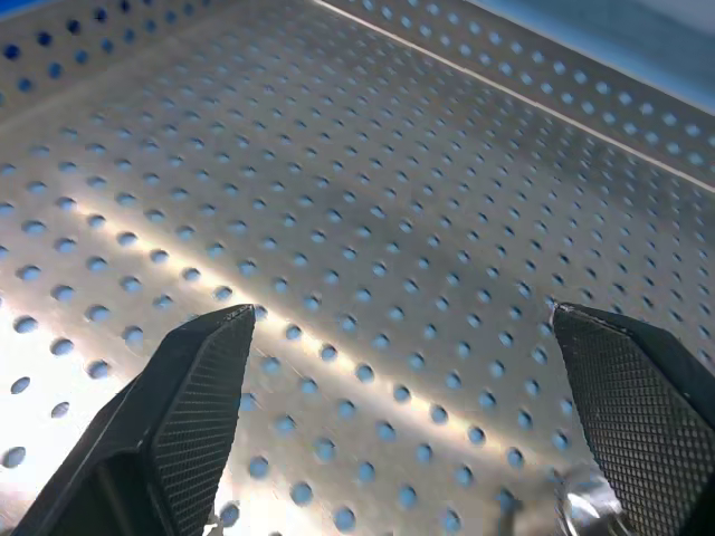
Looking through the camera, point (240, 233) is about 8.5in away.
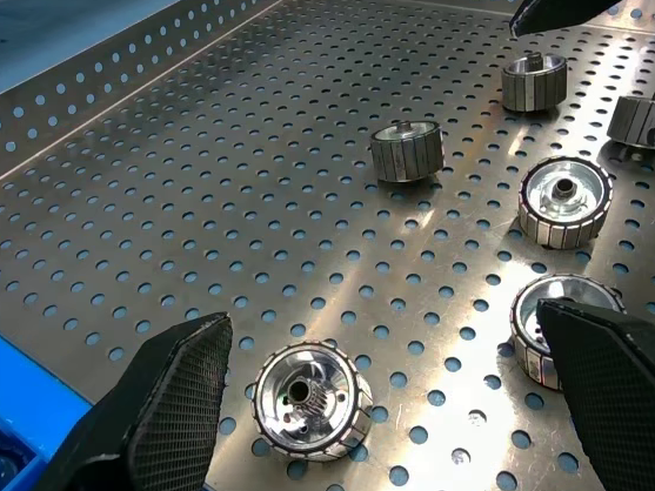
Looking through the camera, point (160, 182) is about 11.6in away.
